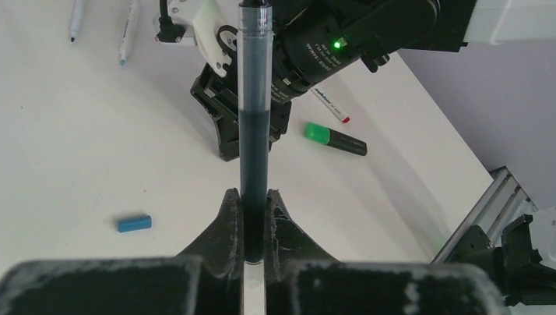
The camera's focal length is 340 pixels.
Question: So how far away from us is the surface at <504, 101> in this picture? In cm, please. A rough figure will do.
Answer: 67 cm

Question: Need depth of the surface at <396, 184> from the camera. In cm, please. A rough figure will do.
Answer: 53 cm

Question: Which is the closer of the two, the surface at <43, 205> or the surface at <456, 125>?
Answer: the surface at <43, 205>

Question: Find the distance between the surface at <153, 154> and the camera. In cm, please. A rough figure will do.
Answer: 36 cm

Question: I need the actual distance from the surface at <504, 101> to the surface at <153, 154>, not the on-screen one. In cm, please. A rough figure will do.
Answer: 66 cm

